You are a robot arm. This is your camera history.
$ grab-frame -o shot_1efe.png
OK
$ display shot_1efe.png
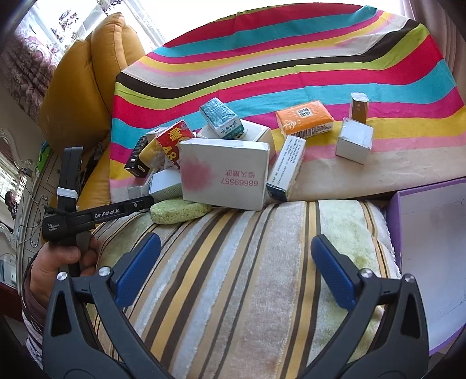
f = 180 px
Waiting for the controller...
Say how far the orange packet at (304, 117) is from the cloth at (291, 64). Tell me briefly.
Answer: Roughly 25.2 cm.
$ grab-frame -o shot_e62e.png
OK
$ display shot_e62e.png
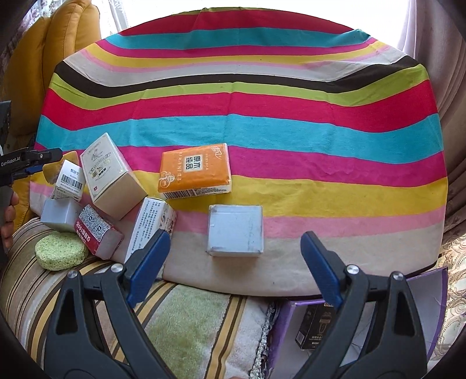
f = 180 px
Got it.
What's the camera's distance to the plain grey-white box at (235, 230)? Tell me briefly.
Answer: Approximately 13.6 cm.
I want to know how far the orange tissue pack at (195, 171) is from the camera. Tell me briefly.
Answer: Roughly 17.2 cm.
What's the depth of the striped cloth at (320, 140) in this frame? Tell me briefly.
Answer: That's 22.6 cm.
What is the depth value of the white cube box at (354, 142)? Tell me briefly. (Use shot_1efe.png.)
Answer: 17.3 cm, roughly.
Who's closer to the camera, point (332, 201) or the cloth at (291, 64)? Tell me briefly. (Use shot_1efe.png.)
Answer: Should be point (332, 201).
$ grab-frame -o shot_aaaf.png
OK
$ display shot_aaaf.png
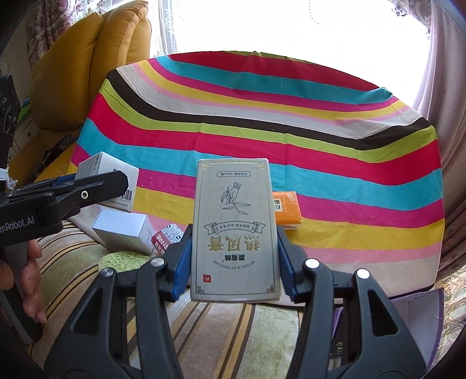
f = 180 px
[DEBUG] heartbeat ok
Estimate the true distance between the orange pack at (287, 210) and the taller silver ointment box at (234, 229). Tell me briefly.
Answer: They're about 13.9 cm apart.
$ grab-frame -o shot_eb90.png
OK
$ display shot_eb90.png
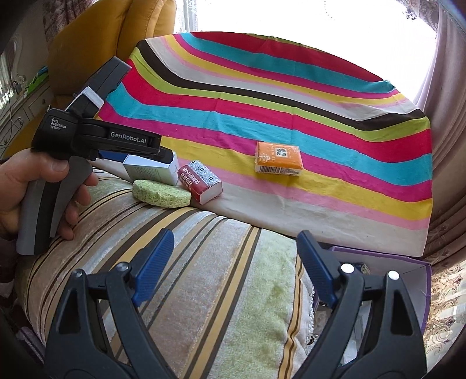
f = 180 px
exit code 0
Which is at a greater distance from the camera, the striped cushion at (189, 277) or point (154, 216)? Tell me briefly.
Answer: Point (154, 216) is the more distant one.
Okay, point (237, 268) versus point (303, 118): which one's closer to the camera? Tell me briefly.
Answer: Point (237, 268), I think.
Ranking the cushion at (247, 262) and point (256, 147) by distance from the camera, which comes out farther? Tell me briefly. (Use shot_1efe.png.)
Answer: That's point (256, 147).
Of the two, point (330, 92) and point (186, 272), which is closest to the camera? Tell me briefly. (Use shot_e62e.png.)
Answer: The closer one is point (186, 272).
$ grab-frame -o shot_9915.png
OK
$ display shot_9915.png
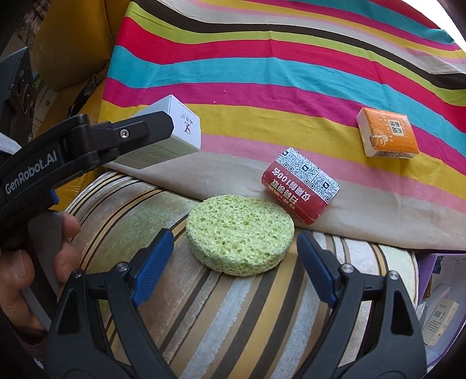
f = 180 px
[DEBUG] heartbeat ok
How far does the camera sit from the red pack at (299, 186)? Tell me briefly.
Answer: It's about 13.2 cm away.
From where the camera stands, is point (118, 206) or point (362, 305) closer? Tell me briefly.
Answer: Point (362, 305) is closer to the camera.
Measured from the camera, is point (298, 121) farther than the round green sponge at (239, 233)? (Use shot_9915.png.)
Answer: Yes.
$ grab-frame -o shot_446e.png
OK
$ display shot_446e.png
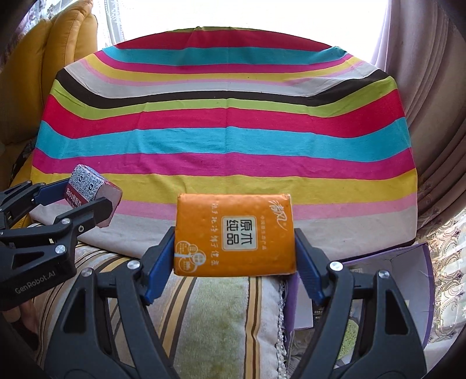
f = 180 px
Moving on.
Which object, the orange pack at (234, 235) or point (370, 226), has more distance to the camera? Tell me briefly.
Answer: Point (370, 226) is the farther one.
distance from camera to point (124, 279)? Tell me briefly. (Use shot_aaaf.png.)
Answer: 6.3 cm from the camera.
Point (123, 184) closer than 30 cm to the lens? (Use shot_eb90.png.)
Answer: Yes.
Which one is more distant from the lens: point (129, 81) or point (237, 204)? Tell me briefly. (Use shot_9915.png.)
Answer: Point (129, 81) is more distant.
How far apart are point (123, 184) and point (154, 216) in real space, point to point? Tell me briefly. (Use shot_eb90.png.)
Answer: ~10.6 cm
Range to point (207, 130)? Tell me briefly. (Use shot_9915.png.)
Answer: The depth is 20.3 cm.
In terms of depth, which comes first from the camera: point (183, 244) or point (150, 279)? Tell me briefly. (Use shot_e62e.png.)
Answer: Point (150, 279), by the look of it.
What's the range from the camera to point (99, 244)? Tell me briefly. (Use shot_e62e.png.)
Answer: The depth is 13.3 cm.
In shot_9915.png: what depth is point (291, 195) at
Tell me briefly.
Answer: About 13.3 cm.
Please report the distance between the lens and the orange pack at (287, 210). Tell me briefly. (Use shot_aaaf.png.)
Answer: About 22.3 cm.
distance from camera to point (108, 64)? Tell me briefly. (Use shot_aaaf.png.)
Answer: About 32.3 cm.
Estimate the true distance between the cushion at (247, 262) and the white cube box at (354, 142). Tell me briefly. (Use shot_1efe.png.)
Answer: Looks like 17.4 cm.
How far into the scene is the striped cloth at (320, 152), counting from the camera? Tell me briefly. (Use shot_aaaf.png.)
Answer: 35.0 cm, roughly.
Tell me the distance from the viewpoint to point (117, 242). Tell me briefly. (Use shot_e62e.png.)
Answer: Roughly 15.9 cm from the viewpoint.
